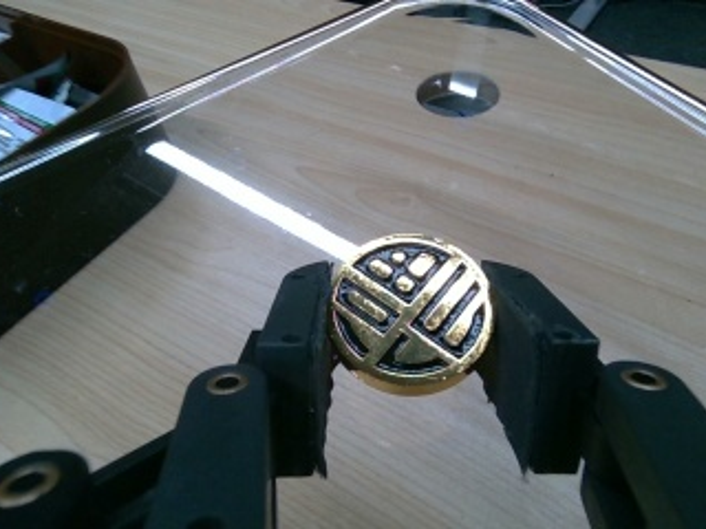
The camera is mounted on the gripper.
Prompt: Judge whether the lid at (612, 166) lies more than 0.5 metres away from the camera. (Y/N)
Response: N

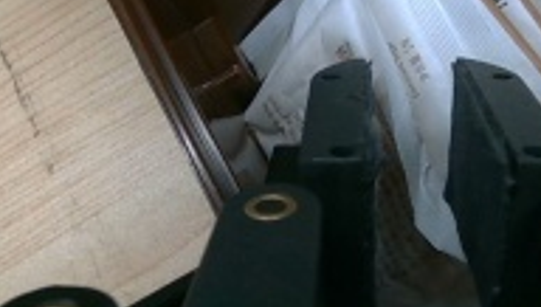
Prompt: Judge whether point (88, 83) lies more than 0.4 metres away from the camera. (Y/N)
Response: N

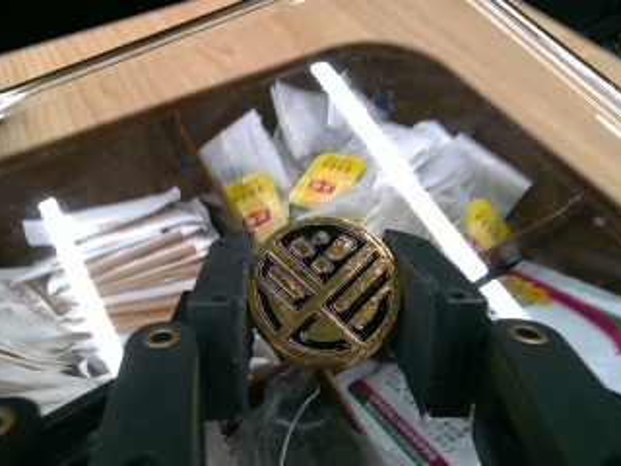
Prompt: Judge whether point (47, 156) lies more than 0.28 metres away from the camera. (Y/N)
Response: N

